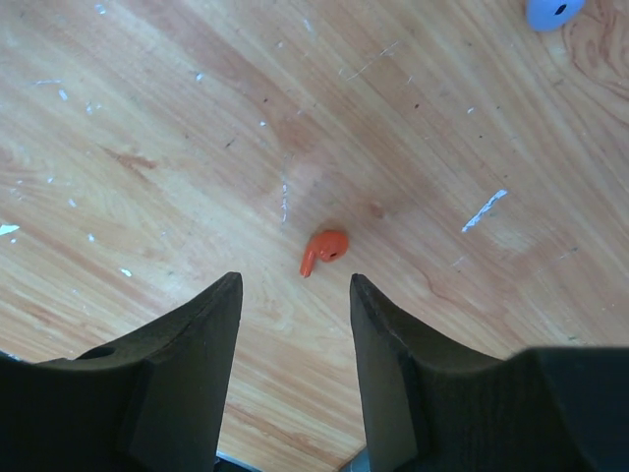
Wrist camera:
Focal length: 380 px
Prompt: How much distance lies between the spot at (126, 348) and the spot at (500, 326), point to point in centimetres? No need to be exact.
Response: 20cm.

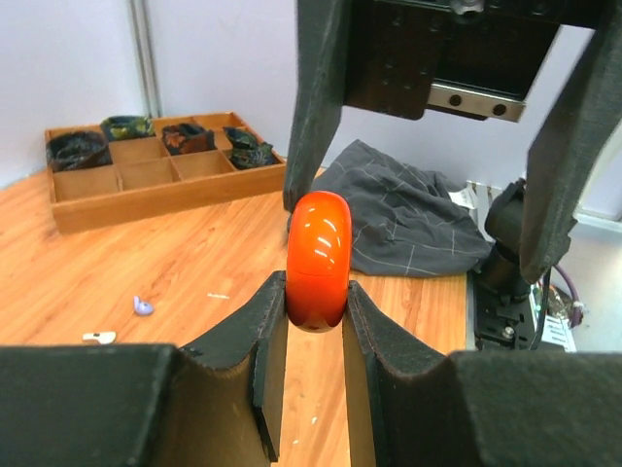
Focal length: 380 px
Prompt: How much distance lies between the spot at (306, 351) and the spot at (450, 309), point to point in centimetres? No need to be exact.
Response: 20cm.

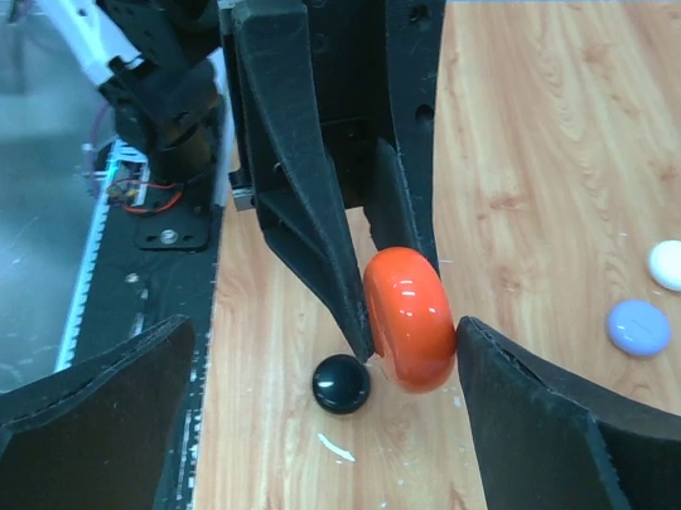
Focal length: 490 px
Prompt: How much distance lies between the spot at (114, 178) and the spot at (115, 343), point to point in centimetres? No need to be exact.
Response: 18cm.

